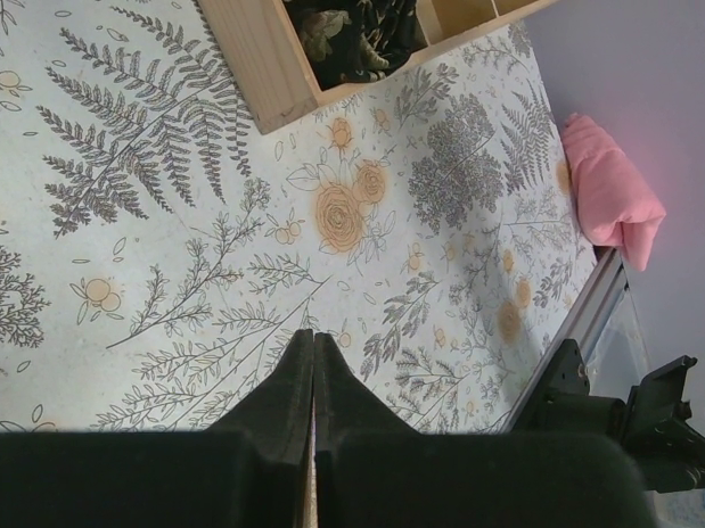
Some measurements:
Q1. How long do you think the fabric at [621, 209] is? (in m)
A1. 0.174 m

